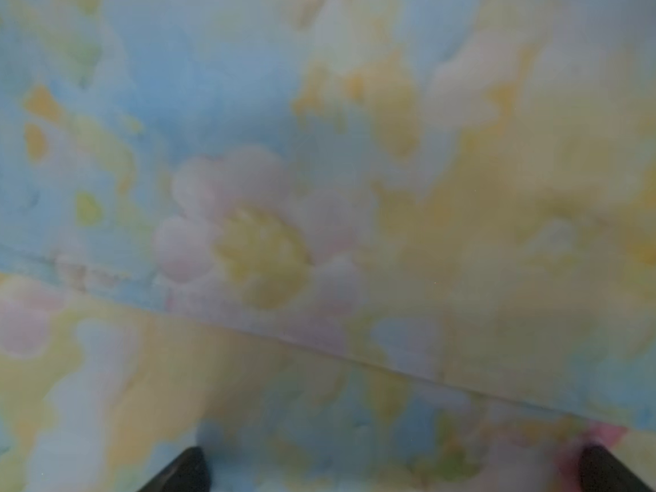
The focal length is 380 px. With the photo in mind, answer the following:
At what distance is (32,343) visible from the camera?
112 mm

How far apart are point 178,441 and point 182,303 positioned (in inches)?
1.44

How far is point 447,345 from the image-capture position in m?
0.094

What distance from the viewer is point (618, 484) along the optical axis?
2.77 inches

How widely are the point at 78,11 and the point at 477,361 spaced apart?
0.119 m

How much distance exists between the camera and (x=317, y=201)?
0.093 meters

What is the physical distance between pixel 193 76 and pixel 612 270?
10.7cm

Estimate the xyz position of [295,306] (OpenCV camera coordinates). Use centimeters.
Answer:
(-0.7, 1.4, 10.0)

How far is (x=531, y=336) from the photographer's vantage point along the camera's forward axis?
0.295 feet

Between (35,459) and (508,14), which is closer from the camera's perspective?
(508,14)

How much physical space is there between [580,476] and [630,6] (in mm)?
105

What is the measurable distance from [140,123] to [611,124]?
4.25 inches

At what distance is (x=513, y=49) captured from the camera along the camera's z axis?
0.262ft

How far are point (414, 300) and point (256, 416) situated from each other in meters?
0.052

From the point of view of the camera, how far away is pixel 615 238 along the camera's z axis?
82 mm

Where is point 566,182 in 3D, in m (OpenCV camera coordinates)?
(0.056, -0.014, 0.082)

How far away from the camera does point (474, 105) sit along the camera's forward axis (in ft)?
0.272

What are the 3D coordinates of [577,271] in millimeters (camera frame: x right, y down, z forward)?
(61, 6, 85)

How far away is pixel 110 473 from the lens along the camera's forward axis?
0.116 meters

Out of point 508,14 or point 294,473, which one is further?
point 294,473

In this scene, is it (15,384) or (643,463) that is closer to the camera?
(643,463)
